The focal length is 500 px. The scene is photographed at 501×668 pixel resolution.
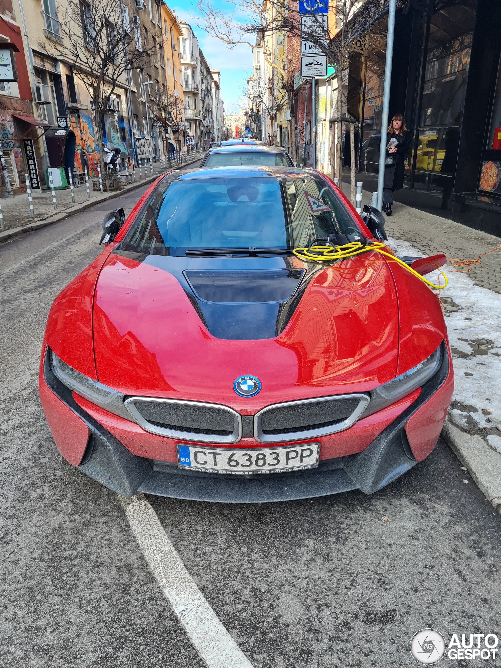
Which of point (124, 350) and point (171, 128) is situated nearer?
point (124, 350)

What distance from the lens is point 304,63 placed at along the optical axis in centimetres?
990

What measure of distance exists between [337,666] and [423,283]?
6.65ft

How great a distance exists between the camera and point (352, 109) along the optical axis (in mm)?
18078

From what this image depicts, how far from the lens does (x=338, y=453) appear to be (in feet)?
6.86

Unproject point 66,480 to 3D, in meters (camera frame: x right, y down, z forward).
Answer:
(-0.97, 0.77, 2.63)

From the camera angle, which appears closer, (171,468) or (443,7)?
(171,468)

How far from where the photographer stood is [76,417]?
217 cm

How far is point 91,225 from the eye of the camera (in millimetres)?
11961

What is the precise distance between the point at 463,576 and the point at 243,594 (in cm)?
88

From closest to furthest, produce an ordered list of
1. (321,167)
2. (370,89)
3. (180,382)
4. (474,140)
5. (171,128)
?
(180,382) → (474,140) → (370,89) → (321,167) → (171,128)

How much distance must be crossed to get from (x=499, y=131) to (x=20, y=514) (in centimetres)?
903

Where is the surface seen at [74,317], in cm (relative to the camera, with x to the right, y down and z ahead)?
(-87, -8, 248)

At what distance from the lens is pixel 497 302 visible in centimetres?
505

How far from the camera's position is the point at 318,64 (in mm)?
9852

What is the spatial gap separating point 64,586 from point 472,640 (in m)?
1.52

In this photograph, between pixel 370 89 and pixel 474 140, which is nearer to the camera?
pixel 474 140

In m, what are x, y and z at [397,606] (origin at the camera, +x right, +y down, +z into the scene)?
(0.54, 1.01, 1.86)

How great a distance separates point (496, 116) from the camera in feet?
28.1

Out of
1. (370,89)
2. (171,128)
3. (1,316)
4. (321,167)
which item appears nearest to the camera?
(1,316)

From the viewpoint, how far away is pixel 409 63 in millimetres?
11992

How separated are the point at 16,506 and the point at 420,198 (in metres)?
10.7

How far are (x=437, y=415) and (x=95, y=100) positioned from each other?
21.1m
